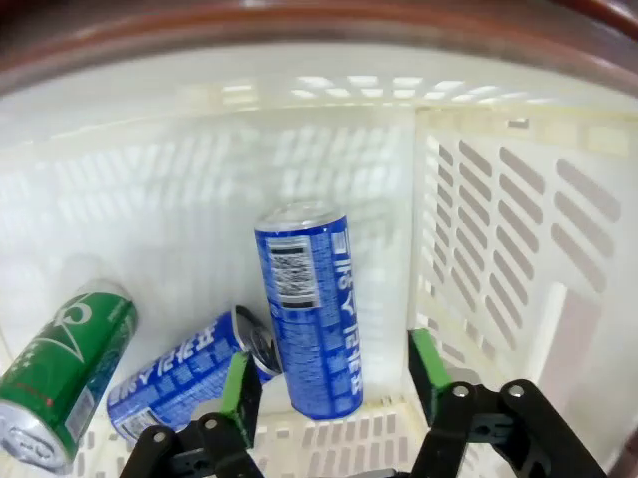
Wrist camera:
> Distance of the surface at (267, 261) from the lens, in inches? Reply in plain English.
7.9 inches or so.
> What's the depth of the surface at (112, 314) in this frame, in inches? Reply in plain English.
Around 7.6 inches.
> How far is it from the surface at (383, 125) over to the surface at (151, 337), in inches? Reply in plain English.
Around 8.2 inches.
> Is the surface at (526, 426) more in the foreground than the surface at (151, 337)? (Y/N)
Y
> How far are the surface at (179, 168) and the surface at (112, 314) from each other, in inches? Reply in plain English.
Around 3.9 inches.
